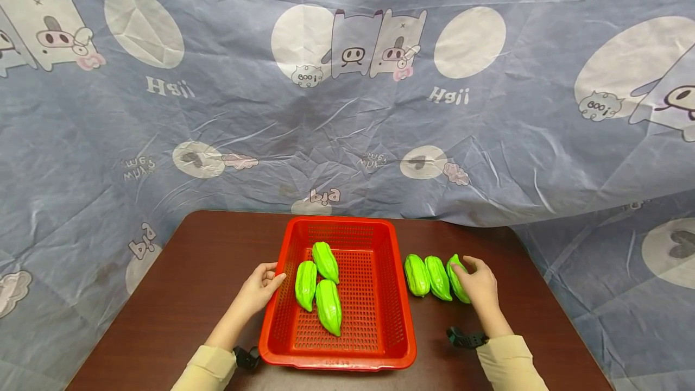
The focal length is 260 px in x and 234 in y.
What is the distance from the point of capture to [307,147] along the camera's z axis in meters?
0.681

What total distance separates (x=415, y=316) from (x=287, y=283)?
1.009 ft

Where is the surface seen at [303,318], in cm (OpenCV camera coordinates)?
(-8.0, 29.8, 55.9)

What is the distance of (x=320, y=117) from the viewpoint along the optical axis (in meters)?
0.599

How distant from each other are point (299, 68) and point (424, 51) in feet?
0.856

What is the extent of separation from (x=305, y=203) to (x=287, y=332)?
1.403 ft

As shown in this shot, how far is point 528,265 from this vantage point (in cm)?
67.0

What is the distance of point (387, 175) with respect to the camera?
30.70 inches

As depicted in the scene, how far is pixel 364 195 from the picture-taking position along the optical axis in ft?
2.768

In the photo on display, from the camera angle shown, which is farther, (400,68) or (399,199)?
(399,199)

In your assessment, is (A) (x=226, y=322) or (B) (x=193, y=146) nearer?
(A) (x=226, y=322)

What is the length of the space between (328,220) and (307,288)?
0.194 metres

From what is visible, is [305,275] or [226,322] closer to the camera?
[226,322]

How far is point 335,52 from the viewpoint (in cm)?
48.2

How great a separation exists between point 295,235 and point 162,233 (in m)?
0.394

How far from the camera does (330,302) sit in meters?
0.542

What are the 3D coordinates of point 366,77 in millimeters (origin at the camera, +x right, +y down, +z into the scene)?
(56, -282, 550)

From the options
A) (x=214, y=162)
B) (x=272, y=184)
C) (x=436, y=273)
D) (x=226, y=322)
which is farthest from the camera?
(x=272, y=184)

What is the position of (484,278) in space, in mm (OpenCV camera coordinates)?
(270, 172, 480)

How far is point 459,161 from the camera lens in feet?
2.251

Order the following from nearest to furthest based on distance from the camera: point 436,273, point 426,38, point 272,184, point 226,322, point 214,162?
point 226,322
point 426,38
point 436,273
point 214,162
point 272,184

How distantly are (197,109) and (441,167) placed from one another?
2.123ft

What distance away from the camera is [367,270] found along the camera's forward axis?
2.162 feet
